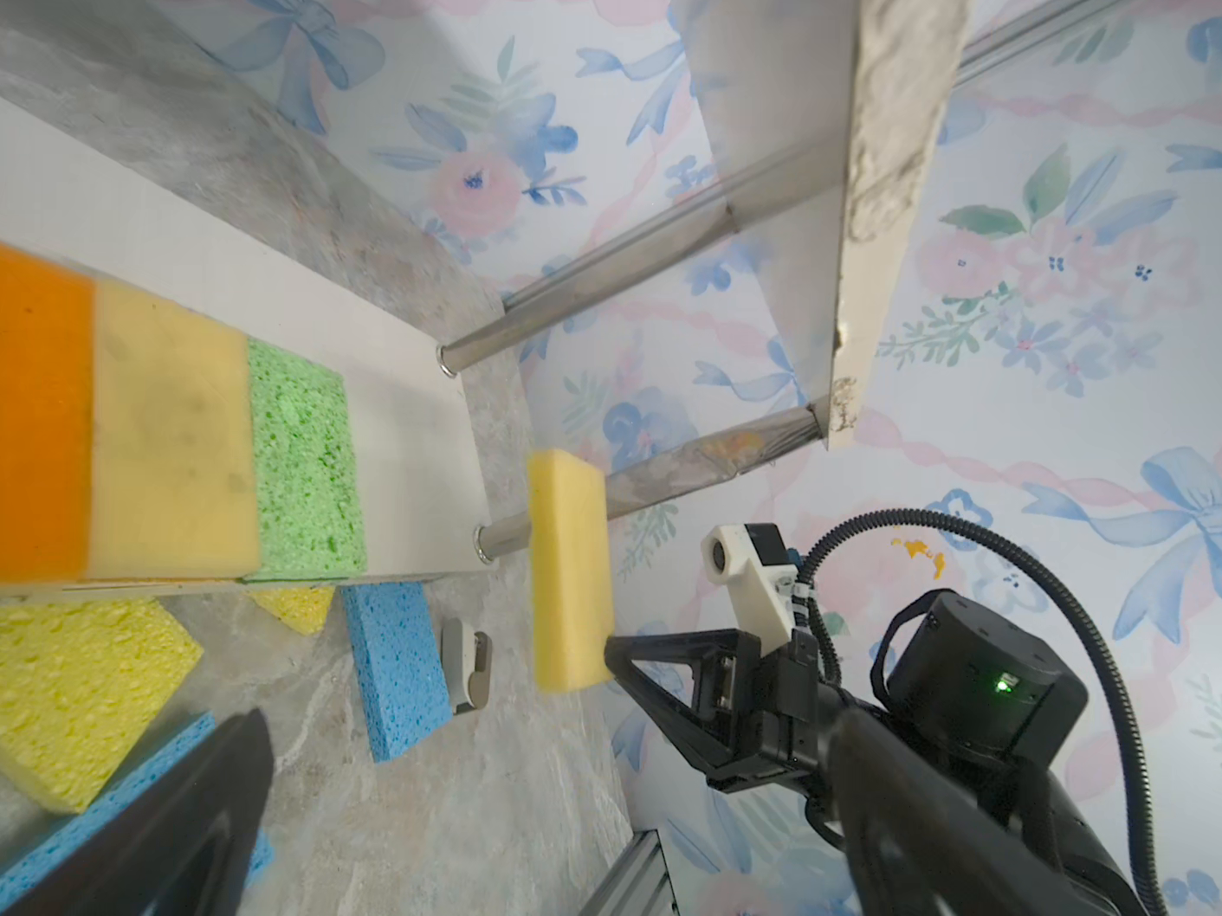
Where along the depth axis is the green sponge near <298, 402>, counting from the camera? 31.3 centimeters
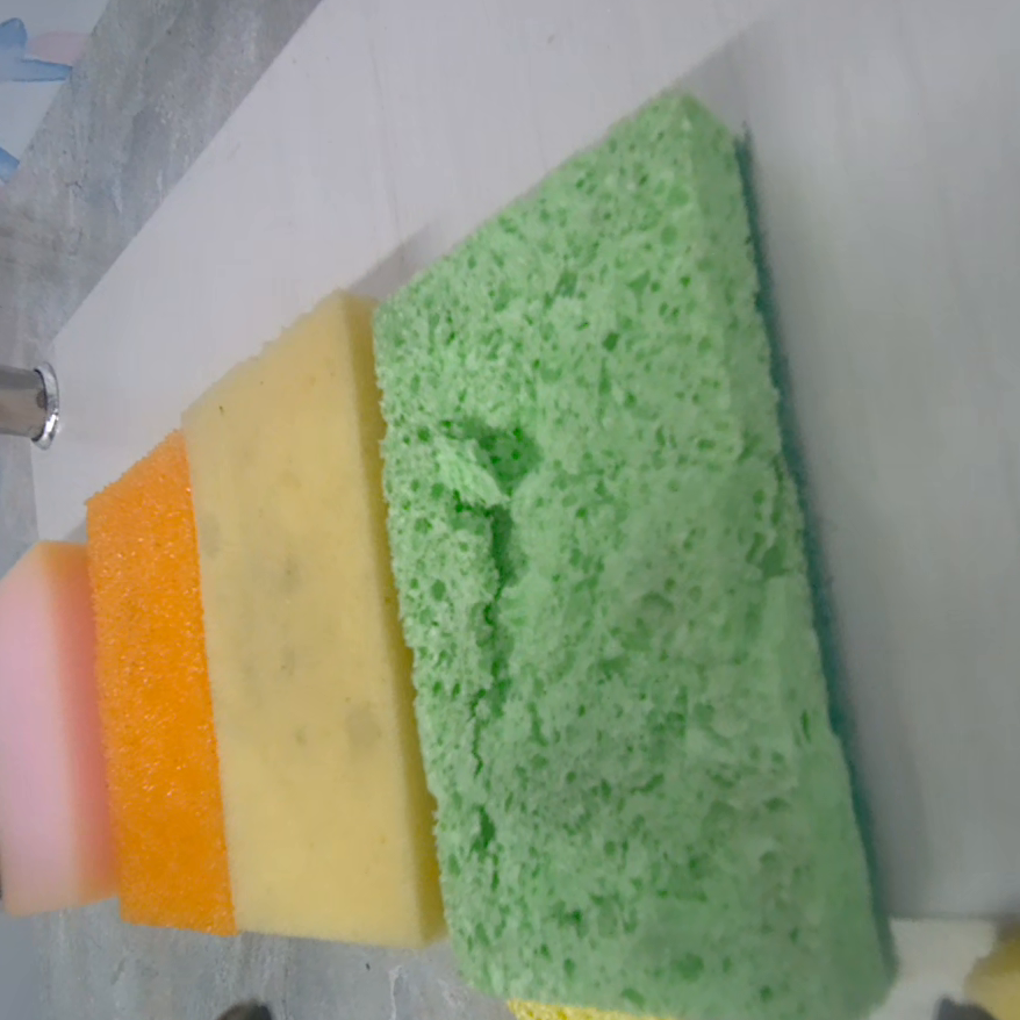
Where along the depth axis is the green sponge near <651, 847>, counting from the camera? 11.4 centimeters
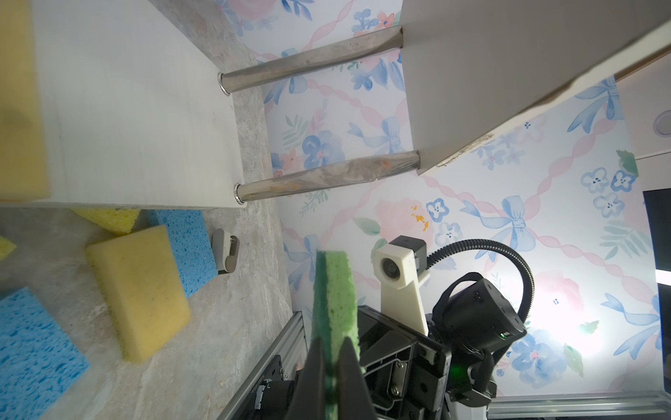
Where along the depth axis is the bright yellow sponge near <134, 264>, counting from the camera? 23.2 centimeters
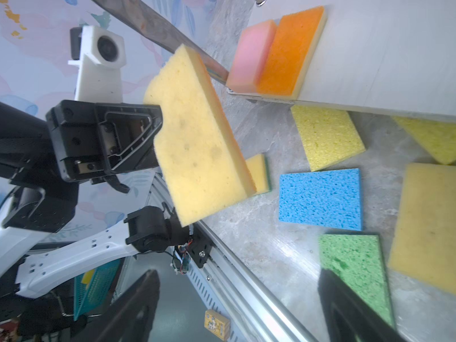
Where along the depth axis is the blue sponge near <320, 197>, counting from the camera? 28.9 centimeters
